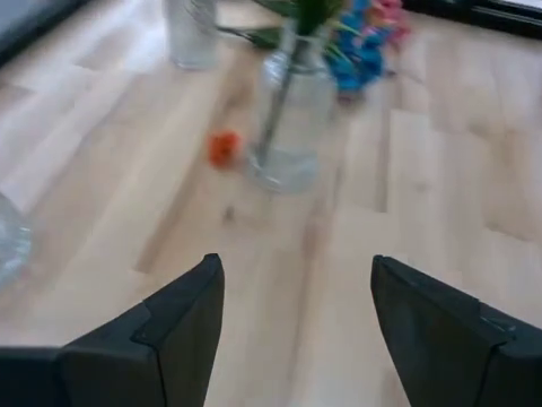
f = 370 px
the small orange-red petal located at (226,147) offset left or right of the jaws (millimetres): left by 47
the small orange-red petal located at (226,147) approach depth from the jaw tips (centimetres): 22.9
